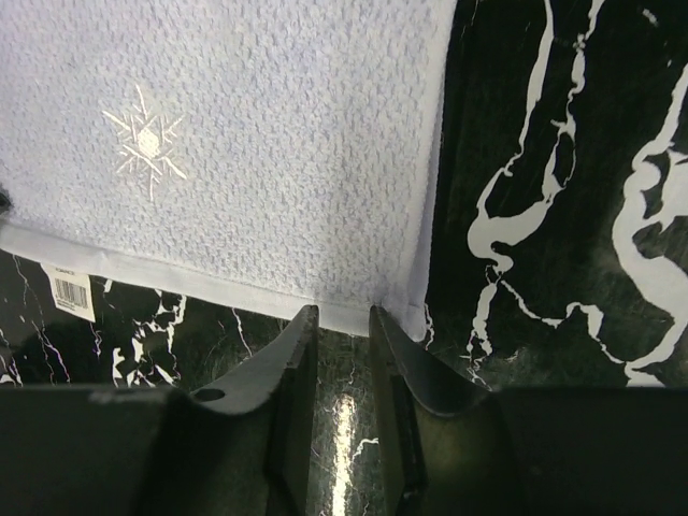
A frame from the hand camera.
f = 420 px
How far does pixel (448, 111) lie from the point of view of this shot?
Roughly 12.5 centimeters.
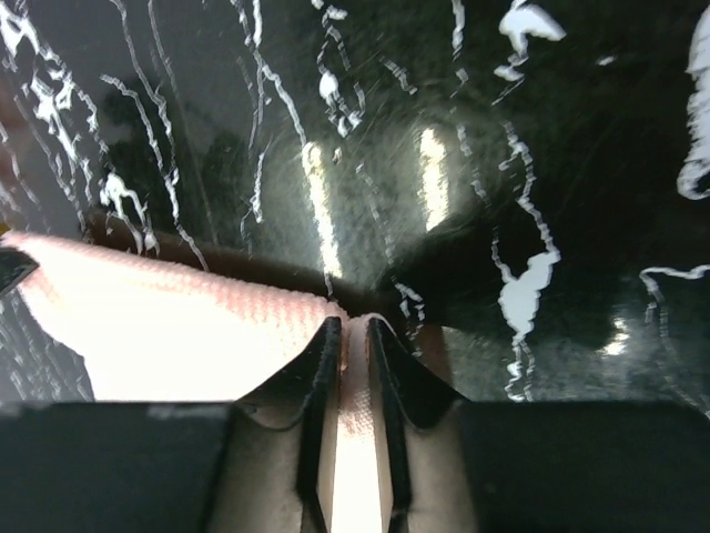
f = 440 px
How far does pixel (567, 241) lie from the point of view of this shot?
Roughly 11.4 centimeters.
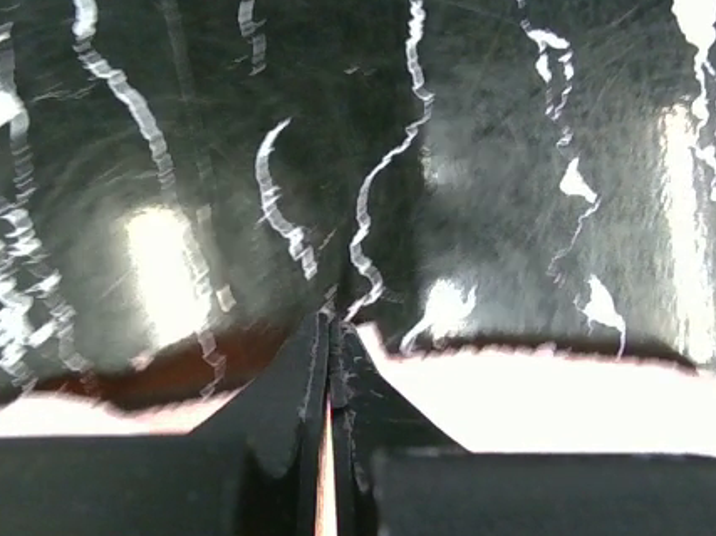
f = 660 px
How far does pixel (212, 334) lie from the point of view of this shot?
Roughly 17.5 centimeters.
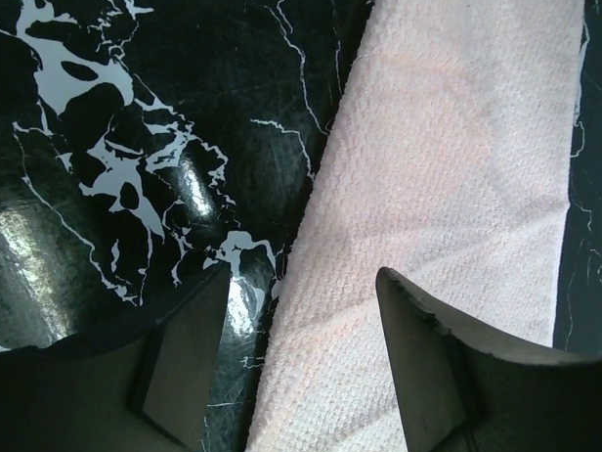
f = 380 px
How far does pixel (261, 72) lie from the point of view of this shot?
Roughly 14.6 centimeters.
